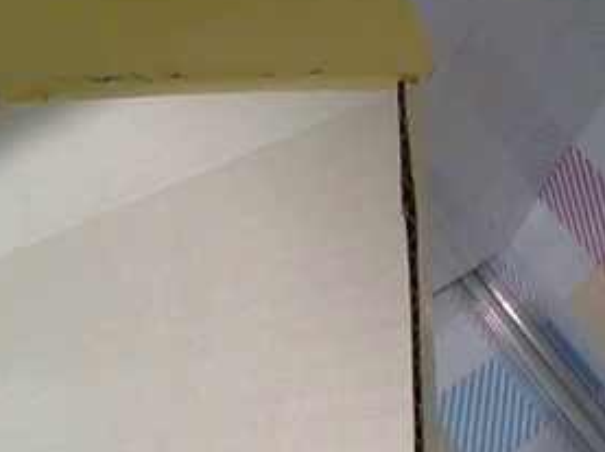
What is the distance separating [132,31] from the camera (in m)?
0.085

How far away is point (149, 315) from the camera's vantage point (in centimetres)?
17.2

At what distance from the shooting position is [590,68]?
539mm

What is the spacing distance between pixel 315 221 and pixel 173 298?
0.139 feet

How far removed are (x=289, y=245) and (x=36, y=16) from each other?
7.0cm

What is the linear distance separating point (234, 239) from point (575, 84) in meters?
0.446

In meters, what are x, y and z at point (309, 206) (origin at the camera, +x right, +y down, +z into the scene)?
(0.001, -0.003, 0.139)

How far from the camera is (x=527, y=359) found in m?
0.842

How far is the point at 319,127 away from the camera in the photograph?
0.137 metres

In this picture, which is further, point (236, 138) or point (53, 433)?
point (53, 433)

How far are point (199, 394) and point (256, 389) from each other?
0.052 feet

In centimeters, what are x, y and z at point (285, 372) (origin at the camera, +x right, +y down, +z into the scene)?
(-0.3, 2.4, 14.0)

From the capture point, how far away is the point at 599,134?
633 mm

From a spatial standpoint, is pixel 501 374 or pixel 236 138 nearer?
pixel 236 138

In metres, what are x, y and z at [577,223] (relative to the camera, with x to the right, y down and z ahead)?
(0.234, -0.002, 0.709)

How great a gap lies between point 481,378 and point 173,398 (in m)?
0.729

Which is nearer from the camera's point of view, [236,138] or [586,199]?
[236,138]

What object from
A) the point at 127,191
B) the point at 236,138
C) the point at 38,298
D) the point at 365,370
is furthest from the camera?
the point at 38,298

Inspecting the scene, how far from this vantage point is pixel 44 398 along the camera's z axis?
19.7 centimetres

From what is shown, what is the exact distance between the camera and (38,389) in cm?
20.0

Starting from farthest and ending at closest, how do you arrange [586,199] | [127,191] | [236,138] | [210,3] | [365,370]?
1. [586,199]
2. [127,191]
3. [236,138]
4. [365,370]
5. [210,3]

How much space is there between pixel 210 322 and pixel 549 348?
0.739m

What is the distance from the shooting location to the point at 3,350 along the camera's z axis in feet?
0.703
